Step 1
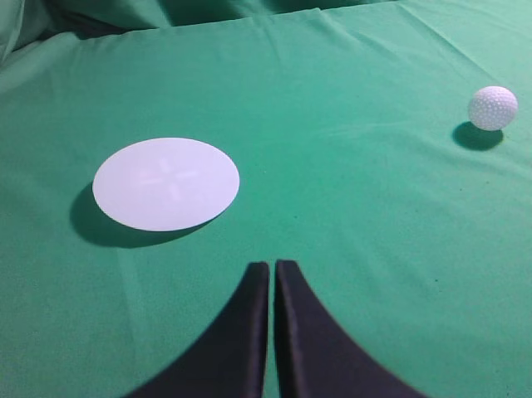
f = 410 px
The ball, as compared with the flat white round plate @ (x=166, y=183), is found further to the right in the image.
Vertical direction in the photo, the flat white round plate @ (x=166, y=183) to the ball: up.
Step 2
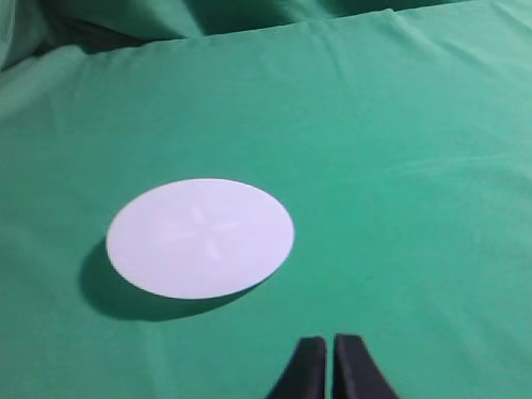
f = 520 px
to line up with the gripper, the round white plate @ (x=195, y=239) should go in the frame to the right.
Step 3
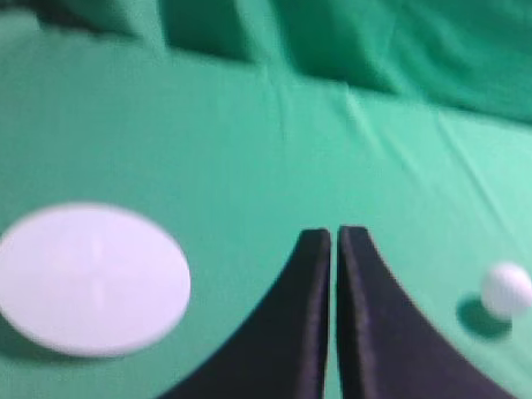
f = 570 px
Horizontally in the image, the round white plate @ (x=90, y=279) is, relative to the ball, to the left.
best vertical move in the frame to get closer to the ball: down
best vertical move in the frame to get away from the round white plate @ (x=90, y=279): up
